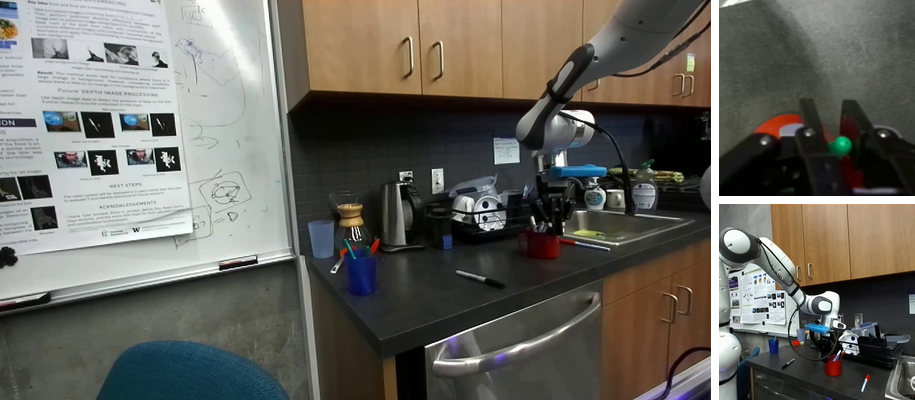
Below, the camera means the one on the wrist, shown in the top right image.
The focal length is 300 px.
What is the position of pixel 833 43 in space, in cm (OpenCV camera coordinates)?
(1.3, -4.4, 24.0)

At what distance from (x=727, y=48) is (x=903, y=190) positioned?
0.17 meters

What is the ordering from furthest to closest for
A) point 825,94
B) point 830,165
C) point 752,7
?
point 825,94, point 752,7, point 830,165

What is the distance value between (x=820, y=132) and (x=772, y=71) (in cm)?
11.4

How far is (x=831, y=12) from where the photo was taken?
23.5 cm

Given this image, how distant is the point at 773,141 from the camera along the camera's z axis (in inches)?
4.64

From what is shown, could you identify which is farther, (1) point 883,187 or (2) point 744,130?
(2) point 744,130

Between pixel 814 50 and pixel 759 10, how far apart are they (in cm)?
5.3

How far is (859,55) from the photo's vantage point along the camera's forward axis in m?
0.25

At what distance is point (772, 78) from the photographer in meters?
0.24

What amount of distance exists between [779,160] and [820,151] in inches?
0.67

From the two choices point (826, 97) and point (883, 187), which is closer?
point (883, 187)

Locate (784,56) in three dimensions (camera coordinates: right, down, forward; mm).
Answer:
(-26, -33, 235)

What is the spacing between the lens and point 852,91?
25.1cm

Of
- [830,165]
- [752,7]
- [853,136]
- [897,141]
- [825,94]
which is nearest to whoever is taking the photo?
[830,165]

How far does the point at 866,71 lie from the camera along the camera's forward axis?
250 millimetres

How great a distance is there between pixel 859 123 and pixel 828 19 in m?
0.12

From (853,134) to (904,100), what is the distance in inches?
4.76

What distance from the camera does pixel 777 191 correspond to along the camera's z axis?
122 millimetres

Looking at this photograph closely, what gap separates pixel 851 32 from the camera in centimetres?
24.1

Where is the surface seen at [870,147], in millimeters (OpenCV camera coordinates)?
(22, 21, 133)

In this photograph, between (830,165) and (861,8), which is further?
(861,8)

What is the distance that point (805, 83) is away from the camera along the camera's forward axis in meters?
0.24
